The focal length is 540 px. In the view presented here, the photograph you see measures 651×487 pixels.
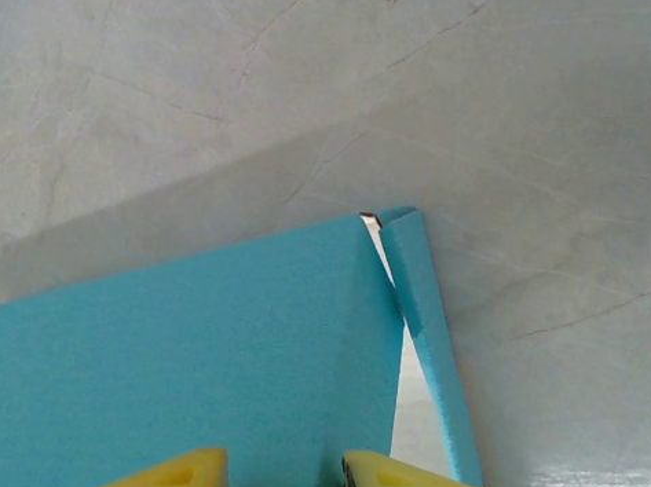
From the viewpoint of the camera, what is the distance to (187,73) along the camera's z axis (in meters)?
0.166

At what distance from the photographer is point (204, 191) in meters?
0.173

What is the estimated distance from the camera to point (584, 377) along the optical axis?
0.136 m

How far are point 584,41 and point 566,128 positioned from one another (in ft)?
0.059

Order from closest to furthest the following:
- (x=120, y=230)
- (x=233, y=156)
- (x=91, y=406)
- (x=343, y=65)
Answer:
(x=91, y=406) < (x=343, y=65) < (x=233, y=156) < (x=120, y=230)

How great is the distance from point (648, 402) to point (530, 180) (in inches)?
2.31

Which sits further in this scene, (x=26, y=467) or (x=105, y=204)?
(x=105, y=204)

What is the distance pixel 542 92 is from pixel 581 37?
0.041 feet

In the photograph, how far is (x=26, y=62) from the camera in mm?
196

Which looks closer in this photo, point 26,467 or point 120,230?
point 26,467

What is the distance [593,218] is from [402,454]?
8.6 cm

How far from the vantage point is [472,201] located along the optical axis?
138 millimetres

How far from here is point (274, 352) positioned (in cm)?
11.1

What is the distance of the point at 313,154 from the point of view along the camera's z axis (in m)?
0.154

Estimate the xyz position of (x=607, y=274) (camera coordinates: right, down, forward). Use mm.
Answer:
(64, 7, 129)

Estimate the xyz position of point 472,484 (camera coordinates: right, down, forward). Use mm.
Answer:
(40, 65, 146)

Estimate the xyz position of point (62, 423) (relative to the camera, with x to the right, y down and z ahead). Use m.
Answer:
(-0.064, 0.044, 0.125)

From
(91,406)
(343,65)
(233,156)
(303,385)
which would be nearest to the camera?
(303,385)

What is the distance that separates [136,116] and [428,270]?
0.358 ft

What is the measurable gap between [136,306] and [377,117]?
81 millimetres

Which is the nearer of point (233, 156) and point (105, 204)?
point (233, 156)

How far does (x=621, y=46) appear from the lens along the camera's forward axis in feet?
0.390

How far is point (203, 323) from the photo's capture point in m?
0.125
